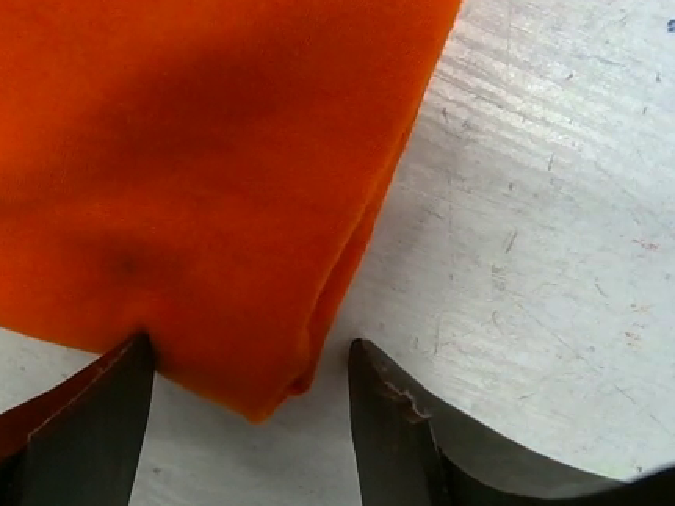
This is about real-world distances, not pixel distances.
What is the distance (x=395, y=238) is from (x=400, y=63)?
1.50 inches

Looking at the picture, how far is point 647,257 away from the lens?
0.476 feet

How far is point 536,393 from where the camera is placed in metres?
0.153

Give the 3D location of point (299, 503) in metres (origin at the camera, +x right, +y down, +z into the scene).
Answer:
(-0.010, 0.067, 0.161)

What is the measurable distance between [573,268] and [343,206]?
0.055m

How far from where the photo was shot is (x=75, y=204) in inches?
5.31

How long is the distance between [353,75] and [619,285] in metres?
0.077

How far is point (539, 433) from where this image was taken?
15.6cm

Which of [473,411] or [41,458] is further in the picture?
[473,411]

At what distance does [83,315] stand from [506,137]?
10.5 cm

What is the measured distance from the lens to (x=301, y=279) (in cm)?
13.9

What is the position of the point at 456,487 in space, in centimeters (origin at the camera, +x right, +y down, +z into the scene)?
(1.3, 2.7, 6.9)

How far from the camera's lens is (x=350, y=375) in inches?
5.68

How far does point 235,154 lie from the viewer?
0.134 metres

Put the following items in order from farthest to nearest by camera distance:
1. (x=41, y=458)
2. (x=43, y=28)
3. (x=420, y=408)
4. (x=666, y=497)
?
(x=43, y=28), (x=420, y=408), (x=41, y=458), (x=666, y=497)

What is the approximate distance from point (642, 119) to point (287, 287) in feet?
0.275

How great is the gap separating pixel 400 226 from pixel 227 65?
0.170 feet

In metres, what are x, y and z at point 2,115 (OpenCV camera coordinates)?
(-0.074, -0.031, 0.130)

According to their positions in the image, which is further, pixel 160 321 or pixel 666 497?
pixel 160 321

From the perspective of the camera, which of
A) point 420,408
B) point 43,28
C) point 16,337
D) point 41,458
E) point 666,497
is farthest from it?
point 16,337

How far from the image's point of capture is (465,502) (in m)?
0.065

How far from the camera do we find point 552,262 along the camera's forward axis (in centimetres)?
14.5
